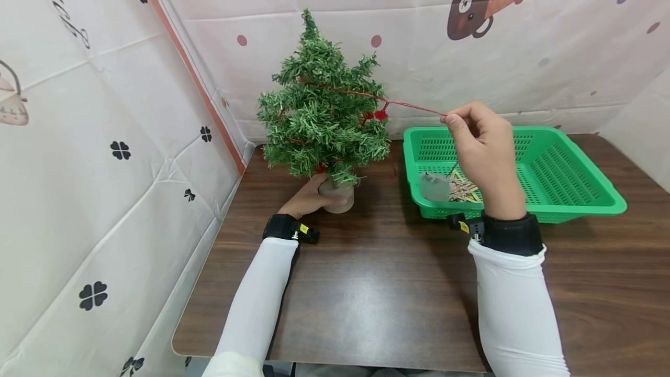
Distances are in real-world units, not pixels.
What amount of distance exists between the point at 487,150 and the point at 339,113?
0.23 m

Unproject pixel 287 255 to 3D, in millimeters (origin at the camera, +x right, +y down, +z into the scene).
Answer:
(-84, 138, 440)

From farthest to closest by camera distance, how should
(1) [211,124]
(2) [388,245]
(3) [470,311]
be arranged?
(1) [211,124], (2) [388,245], (3) [470,311]

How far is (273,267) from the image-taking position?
414 millimetres

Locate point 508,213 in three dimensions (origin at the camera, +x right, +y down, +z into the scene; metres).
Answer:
(0.213, 0.037, 0.296)

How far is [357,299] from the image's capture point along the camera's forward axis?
42.8cm

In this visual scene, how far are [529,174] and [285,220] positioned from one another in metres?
0.58

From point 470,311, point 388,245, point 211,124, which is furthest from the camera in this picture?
point 211,124

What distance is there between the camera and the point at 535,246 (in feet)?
0.96

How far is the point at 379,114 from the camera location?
338mm

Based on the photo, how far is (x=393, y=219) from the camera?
534mm

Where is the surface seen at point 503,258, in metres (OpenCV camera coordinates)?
(0.208, 0.098, 0.298)

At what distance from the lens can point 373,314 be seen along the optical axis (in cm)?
40.9

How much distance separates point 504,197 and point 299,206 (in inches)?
13.90

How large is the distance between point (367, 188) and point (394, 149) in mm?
169

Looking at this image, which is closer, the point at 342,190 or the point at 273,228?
the point at 273,228

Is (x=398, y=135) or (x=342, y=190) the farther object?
(x=398, y=135)

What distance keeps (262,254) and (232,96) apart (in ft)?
1.35

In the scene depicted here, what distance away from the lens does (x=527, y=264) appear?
0.29 metres

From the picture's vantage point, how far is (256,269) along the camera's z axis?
40.9 cm

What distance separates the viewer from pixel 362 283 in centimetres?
44.7

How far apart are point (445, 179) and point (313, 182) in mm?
275

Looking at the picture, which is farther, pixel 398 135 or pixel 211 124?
pixel 398 135
